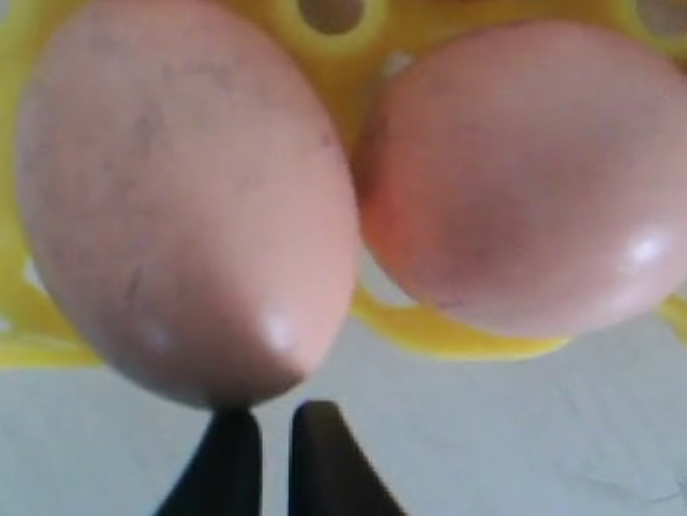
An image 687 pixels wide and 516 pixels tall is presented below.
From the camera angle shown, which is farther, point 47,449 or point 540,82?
point 47,449

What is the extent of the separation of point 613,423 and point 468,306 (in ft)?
0.254

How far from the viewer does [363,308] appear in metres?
0.141

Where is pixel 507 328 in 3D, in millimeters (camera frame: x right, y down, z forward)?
(22, 9, 124)

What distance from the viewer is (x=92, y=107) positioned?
10.4 cm

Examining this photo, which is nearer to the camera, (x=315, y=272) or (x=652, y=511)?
(x=315, y=272)

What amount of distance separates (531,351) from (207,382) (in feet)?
0.191

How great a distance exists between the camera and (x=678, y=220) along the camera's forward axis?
111 millimetres

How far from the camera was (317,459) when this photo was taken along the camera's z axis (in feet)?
0.327

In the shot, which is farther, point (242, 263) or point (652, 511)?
point (652, 511)

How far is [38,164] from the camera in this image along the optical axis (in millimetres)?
107

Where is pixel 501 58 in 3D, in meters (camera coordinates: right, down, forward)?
(0.019, -0.024, 0.113)

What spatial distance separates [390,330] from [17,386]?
0.229 feet

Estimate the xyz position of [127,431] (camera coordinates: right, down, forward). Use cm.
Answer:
(-3.9, 3.2, 16.7)

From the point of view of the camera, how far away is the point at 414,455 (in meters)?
0.177

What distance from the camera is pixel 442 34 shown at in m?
0.137

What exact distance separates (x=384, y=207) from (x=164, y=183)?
1.34 inches

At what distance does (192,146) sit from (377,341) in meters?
0.084

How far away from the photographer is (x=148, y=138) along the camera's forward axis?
0.102 meters

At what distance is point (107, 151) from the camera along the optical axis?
10.2 centimetres
